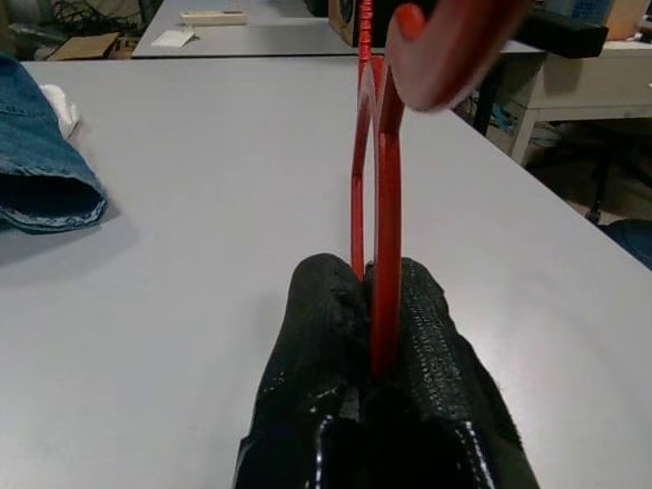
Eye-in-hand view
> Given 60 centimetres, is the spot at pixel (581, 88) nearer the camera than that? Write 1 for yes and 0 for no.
0
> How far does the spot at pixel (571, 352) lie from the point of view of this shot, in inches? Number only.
9.2
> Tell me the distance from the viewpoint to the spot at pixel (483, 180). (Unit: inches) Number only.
15.3
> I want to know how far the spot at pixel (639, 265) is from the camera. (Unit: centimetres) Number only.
30.4
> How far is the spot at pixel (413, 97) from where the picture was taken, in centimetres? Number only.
5.6
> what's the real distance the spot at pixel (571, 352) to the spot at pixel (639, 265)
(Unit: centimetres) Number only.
11.8
